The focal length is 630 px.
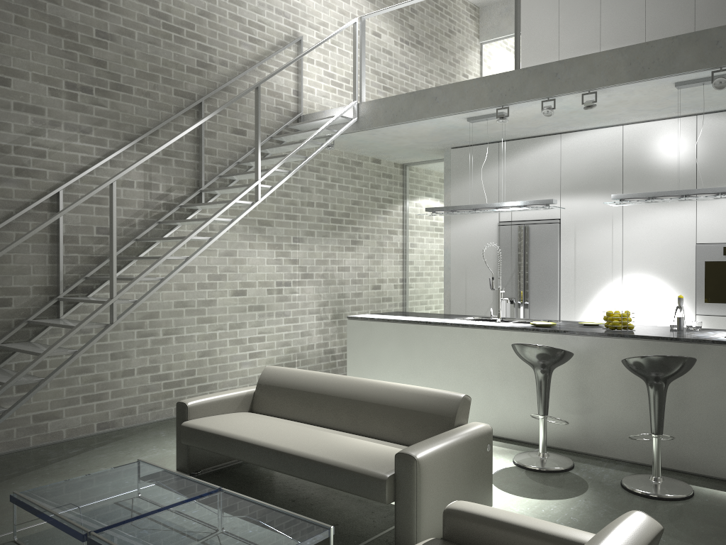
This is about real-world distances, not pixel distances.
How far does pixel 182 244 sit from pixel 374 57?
470 centimetres

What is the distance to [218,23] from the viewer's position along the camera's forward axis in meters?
6.60

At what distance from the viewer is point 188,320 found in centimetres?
634

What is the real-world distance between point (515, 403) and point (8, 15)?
5206mm

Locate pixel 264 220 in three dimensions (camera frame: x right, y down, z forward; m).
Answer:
(-1.12, -0.59, 7.12)

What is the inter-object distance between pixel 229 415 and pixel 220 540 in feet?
5.91

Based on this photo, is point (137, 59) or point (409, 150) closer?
point (137, 59)

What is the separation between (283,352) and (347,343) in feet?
3.74

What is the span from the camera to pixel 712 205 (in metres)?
6.09

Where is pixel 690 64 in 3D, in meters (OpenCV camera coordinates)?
(2.53, -1.60, 4.85)

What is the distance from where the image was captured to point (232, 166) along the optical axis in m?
6.67

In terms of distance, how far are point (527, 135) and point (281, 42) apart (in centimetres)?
304

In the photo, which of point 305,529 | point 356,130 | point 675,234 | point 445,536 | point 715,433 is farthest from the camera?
point 356,130

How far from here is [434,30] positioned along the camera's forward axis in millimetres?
9831

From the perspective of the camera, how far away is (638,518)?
6.43ft

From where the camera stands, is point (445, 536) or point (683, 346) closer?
point (445, 536)

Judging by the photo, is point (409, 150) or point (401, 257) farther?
point (401, 257)

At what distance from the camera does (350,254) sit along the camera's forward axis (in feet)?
27.2

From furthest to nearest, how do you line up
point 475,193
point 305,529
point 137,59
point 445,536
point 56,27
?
1. point 475,193
2. point 137,59
3. point 56,27
4. point 305,529
5. point 445,536

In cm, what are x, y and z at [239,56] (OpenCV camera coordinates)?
(-134, -235, 683)

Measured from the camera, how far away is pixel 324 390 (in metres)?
4.46

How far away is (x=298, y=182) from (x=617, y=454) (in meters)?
4.57

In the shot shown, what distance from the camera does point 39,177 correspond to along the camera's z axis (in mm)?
5200
